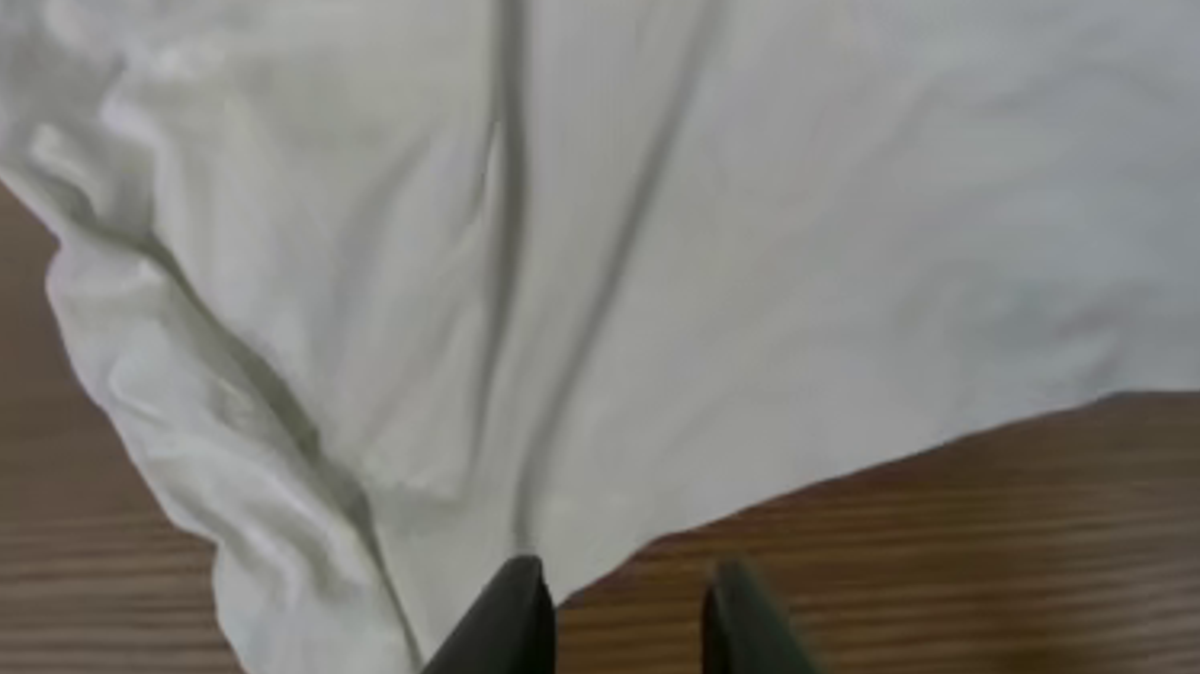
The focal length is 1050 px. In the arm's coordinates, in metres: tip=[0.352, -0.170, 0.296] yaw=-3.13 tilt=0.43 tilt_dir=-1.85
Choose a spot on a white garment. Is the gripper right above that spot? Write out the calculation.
White garment: at (996, 104)
Where the gripper would land: (535, 291)
Error right in the image ≈ 0.180 m
Error up in the image ≈ 0.072 m
Image right, in the arm's axes = (cos(yaw), sin(yaw)) = (cos(-3.13), sin(-3.13)) = (-1.000, -0.012)
Image up, in the arm's axes = (-sin(yaw), cos(yaw)) = (0.012, -1.000)
Move = error right · image right + error up · image up = 0.180 · (-1.000, -0.012) + 0.072 · (0.012, -1.000) = (-0.179, -0.074) m
Target = tip + move = (0.352, -0.170) + (-0.179, -0.074) = (0.173, -0.244) m
Length of the move = √((-0.179)² + (-0.074)²) = 0.194 m
Lined up (within 0.02 m)? 0.194 ≥ 0.02, so no
